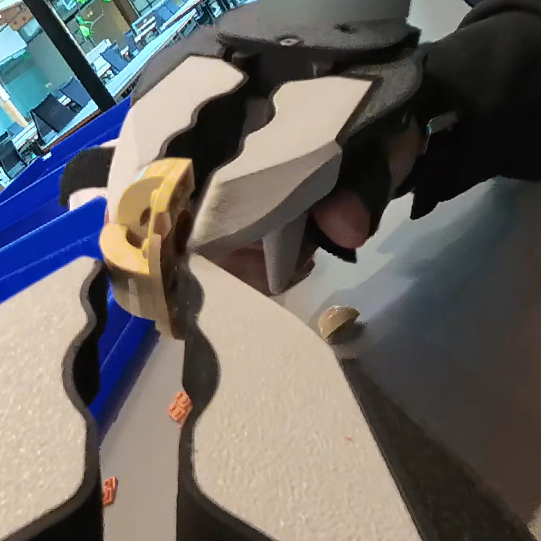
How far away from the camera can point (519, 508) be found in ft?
0.650

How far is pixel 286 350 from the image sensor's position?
98mm

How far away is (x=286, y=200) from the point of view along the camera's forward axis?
0.160 meters

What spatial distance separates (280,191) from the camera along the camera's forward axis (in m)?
0.159

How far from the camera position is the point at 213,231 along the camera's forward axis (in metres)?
0.147

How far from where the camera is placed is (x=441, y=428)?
9.35 inches

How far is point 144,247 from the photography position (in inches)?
4.99

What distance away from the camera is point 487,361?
0.835ft

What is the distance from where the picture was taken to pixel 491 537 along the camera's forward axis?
7.2 cm
